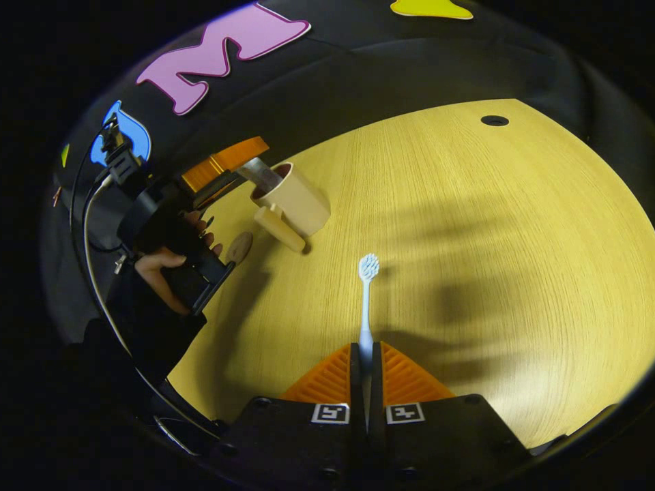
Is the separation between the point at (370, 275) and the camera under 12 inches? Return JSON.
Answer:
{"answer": true}
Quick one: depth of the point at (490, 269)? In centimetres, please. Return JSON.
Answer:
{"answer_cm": 16.6}
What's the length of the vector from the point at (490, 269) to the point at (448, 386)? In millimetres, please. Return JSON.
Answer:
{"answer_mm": 133}
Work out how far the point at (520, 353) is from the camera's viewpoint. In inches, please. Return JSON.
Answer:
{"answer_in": 4.3}
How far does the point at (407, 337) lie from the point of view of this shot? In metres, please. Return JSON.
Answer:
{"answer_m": 0.180}
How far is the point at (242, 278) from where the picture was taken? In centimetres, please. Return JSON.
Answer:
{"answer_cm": 38.1}
